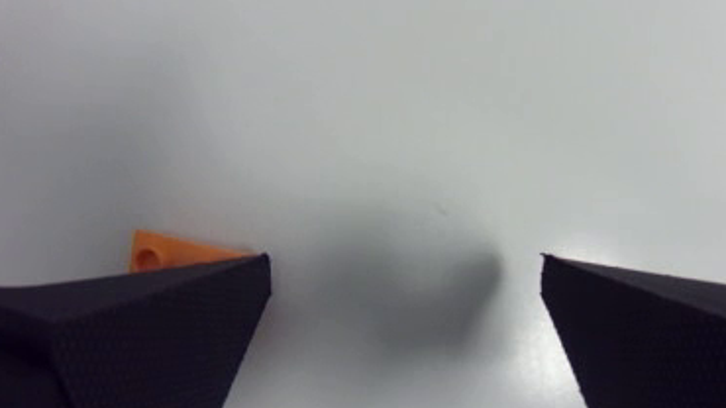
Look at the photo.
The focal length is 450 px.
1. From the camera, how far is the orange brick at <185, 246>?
11.6 cm
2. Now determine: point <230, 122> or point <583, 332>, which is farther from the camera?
point <230, 122>
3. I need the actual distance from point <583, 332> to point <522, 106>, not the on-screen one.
7.7 cm
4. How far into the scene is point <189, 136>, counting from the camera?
13.2 cm
